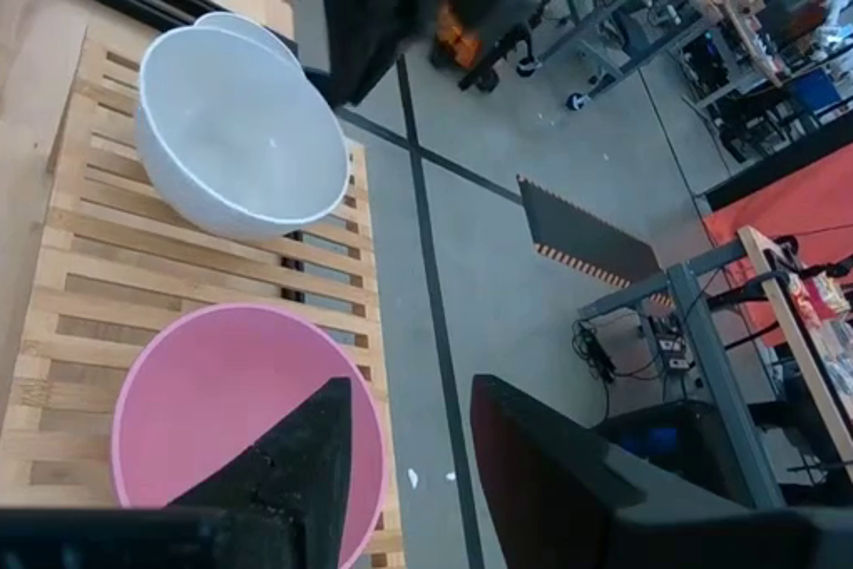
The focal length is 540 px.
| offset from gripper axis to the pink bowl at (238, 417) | left 80 mm; down 115 mm |
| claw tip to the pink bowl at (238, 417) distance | 222 mm |
